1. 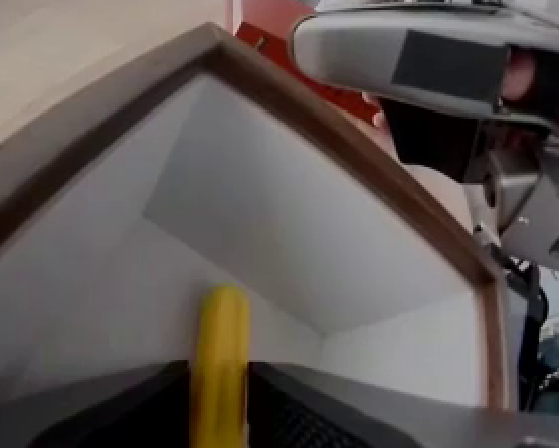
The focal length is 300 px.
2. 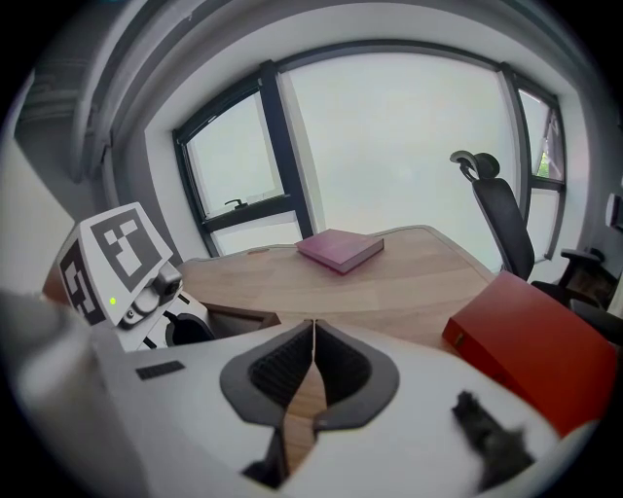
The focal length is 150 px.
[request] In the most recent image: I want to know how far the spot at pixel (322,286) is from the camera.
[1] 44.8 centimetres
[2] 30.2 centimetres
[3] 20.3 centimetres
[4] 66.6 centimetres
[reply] 2
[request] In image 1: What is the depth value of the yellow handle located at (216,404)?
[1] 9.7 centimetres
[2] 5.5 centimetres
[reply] 1
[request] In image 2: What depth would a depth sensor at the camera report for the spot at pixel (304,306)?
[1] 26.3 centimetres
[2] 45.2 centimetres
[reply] 1
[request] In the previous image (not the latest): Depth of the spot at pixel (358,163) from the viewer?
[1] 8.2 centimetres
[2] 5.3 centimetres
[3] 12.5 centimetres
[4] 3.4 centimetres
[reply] 1
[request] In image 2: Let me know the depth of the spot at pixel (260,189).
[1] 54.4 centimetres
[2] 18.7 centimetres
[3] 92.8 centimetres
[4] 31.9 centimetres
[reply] 3
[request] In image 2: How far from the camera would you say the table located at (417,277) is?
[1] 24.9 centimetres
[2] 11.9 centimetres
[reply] 1
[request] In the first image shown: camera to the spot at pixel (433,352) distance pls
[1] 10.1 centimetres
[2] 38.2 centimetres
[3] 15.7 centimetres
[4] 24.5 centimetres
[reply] 1
